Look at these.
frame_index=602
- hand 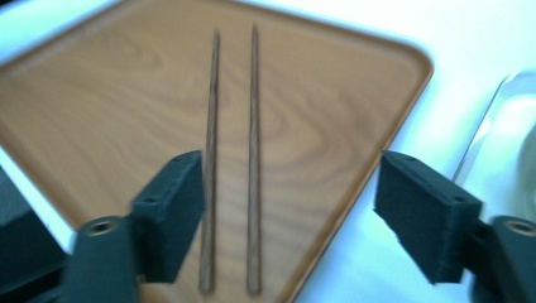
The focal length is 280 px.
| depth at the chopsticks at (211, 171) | 18.9 centimetres |
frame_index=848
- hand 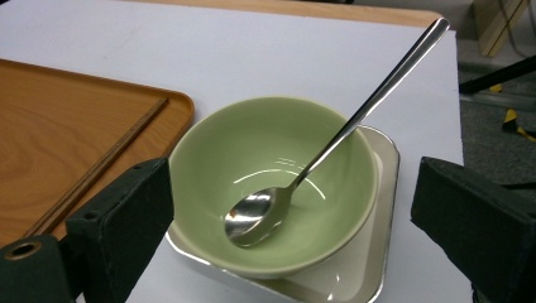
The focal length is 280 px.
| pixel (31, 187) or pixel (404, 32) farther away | pixel (404, 32) |
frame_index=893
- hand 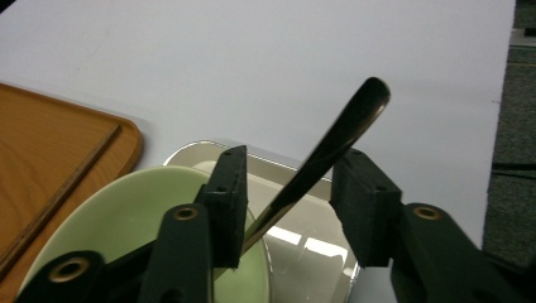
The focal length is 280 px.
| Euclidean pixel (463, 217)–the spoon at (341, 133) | 13.4 centimetres |
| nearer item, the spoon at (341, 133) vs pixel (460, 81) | the spoon at (341, 133) |
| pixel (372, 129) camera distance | 19.4 centimetres |
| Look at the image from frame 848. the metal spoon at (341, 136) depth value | 17.1 centimetres |
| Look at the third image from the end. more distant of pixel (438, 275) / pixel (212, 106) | pixel (212, 106) |
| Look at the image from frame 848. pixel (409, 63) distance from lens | 14.8 centimetres |
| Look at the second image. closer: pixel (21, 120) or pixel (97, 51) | pixel (21, 120) |
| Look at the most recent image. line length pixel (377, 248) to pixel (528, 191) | 88.8 centimetres |
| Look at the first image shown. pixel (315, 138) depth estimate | 19.5 centimetres |
